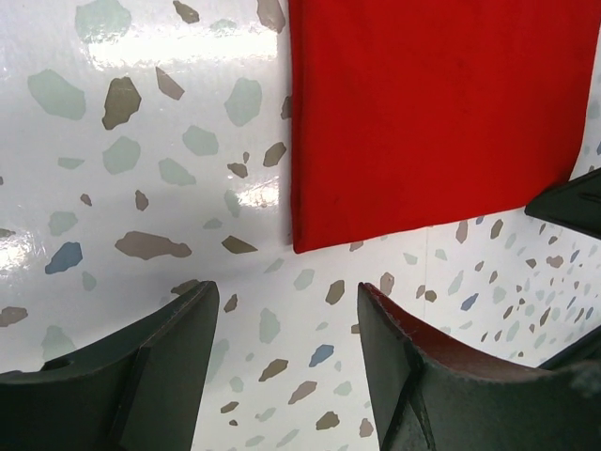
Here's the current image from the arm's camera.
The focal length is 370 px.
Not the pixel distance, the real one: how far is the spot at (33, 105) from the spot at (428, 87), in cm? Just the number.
18.2
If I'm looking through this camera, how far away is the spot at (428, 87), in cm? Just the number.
20.1
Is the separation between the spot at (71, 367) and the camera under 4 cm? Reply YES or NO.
NO.
